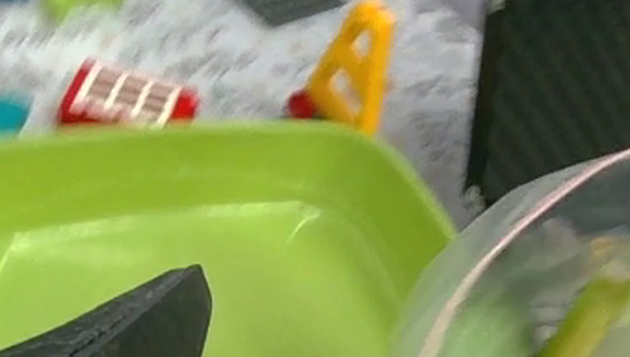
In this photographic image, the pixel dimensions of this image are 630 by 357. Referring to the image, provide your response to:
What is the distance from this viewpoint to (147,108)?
69.6cm

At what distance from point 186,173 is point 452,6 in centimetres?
56.5

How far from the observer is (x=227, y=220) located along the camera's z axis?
26.22 inches

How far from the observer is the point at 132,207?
637mm

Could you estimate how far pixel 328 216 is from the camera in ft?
2.281

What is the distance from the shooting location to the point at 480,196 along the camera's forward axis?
70.1 cm

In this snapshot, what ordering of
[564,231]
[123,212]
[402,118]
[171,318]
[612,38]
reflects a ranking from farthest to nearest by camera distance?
[402,118] > [612,38] > [123,212] > [564,231] > [171,318]

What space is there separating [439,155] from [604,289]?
1.752ft

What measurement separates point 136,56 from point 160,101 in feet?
0.344

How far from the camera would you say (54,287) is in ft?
1.917

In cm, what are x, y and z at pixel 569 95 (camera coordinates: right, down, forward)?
(23.9, -7.8, 72.3)

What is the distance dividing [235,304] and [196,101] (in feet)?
0.661

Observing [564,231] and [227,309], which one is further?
[227,309]

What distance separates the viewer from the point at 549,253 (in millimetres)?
279

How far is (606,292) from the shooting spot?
0.281 m

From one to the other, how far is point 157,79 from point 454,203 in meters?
0.293

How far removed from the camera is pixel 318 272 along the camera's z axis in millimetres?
654

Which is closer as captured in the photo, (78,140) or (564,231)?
(564,231)

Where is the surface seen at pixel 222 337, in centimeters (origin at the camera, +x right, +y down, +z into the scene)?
(-6.3, 11.4, 58.8)

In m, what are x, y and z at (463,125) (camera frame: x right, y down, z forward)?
(0.163, -0.057, 0.856)

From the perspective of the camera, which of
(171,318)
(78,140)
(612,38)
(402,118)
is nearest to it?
(171,318)

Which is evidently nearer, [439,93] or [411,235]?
[411,235]

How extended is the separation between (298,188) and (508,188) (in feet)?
0.632
